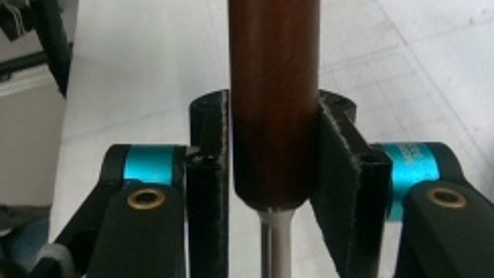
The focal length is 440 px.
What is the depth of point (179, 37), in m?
0.357
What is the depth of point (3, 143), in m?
1.272
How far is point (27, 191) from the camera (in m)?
1.132
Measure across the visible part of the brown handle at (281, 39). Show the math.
Physical size ≈ 1.5 cm
Edges: (231, 39), (316, 39)
Size in the image = 316 − 231 = 85 px
